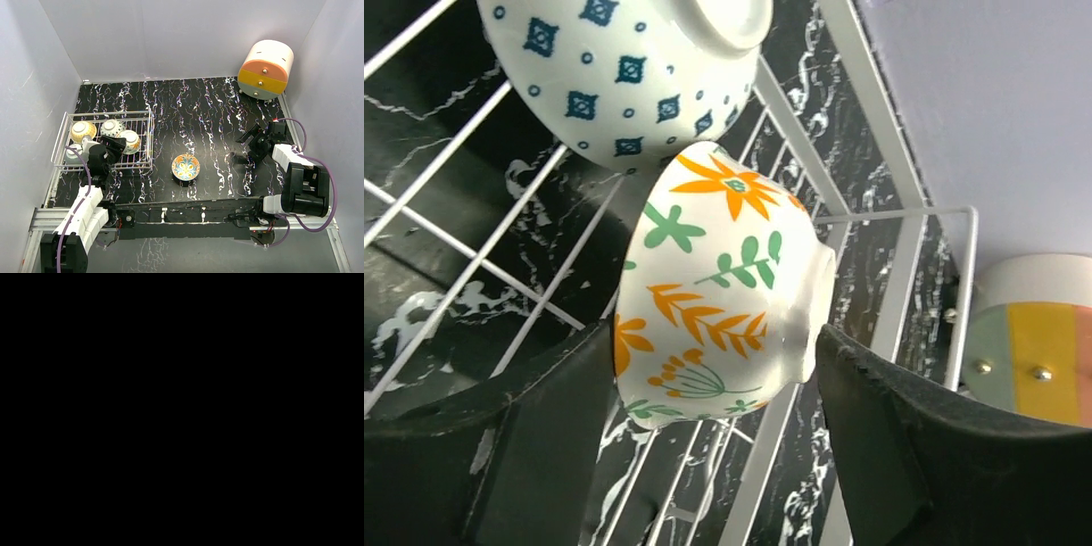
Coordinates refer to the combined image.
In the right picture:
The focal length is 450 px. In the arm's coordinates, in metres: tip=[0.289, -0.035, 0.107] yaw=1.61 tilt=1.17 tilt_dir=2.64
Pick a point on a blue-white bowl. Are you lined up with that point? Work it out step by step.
Blue-white bowl: at (620, 80)
Spot straight below the gripper: (714, 332)
Offset right in the picture ≈ -0.033 m
Offset up in the picture ≈ 0.076 m
Picture right, in the arm's axes = (cos(yaw), sin(yaw)) = (cos(1.61), sin(1.61)) = (-0.039, 0.999)
Picture up, in the arm's axes = (-sin(yaw), cos(yaw)) = (-0.999, -0.039)
Move = offset right * picture right + offset up * picture up = -0.033 * (-0.039, 0.999) + 0.076 * (-0.999, -0.039) = (-0.075, -0.036) m
Goal = tip + move = (0.289, -0.035) + (-0.075, -0.036) = (0.214, -0.071) m
Distance to move = sqrt((-0.075)^2 + (-0.036)^2) = 0.083 m
Lined up (within 0.02 m)? 0.083 >= 0.02, so no
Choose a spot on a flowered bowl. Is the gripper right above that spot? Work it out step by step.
Flowered bowl: at (718, 296)
Spot straight below the gripper: (714, 332)
Offset right in the picture ≈ -0.016 m
Offset up in the picture ≈ 0.013 m
Picture right, in the arm's axes = (cos(yaw), sin(yaw)) = (cos(1.61), sin(1.61)) = (-0.039, 0.999)
Picture up, in the arm's axes = (-sin(yaw), cos(yaw)) = (-0.999, -0.039)
Move = offset right * picture right + offset up * picture up = -0.016 * (-0.039, 0.999) + 0.013 * (-0.999, -0.039) = (-0.012, -0.016) m
Goal = tip + move = (0.289, -0.035) + (-0.012, -0.016) = (0.277, -0.051) m
Distance to move = sqrt((-0.012)^2 + (-0.016)^2) = 0.02000 m
Lined up (within 0.02 m)? 0.02000 >= 0.02, so no
